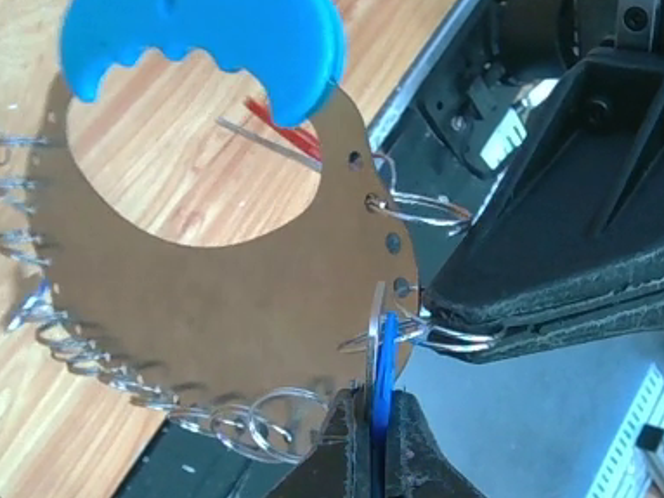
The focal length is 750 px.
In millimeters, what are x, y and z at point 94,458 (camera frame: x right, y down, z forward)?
(-124, 110, 393)

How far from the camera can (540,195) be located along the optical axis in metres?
0.164

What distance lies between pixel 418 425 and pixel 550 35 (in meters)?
0.434

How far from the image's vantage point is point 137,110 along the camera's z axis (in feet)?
1.276

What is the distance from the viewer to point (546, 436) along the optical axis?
0.664 meters

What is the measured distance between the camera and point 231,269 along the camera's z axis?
0.184 m

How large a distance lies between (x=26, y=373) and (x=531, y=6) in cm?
38.6

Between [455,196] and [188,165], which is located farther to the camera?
[455,196]

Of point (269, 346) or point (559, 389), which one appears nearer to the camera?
point (269, 346)

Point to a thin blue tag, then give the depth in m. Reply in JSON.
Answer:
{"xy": [382, 384], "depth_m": 0.127}

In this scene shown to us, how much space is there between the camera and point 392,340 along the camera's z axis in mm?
133

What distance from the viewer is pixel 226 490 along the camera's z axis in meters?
0.442

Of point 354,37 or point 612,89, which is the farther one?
point 354,37

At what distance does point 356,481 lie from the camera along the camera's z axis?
0.312ft

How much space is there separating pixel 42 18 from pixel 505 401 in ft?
1.458

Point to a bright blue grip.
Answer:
(200, 14)

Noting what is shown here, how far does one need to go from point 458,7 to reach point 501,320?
0.427 metres

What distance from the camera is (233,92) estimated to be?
0.422 m

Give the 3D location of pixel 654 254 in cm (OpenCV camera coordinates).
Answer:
(6.3, 0.1, 14.1)
